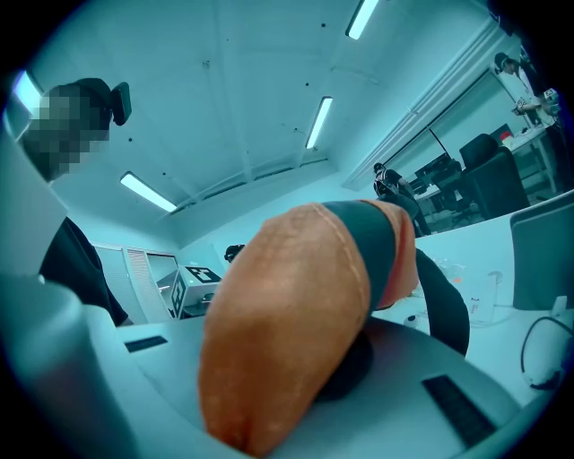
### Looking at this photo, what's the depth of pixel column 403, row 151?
around 2.07 m

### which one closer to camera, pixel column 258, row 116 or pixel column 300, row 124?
pixel column 258, row 116

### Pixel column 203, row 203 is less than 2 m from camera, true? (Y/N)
N

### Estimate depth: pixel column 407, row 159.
around 2.07 m

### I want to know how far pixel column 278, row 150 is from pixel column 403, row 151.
around 2.70 m

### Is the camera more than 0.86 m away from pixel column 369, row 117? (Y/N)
Y

